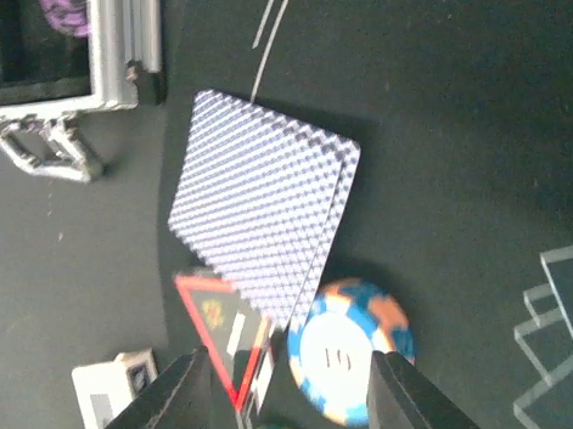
Q1. Would you say the blue-white-orange round chip at (x=352, y=348) is behind the spot at (x=237, y=22), depth-wise, from the camera's view? Return a boolean.
A1. False

Q2. Which of these two is further from the camera: the spot at (x=71, y=173), the spot at (x=211, y=328)?
A2. The spot at (x=71, y=173).

Q3. Is the spot at (x=158, y=75) farther from the camera than the spot at (x=337, y=390)? Return a boolean.
A3. True

Q4. The spot at (x=158, y=75) to the blue-white-orange round chip at (x=352, y=348), how far?
A4. 0.145 m.

Q5. Give me the range from the camera to the spot at (x=169, y=243).
A5. 0.223 m.

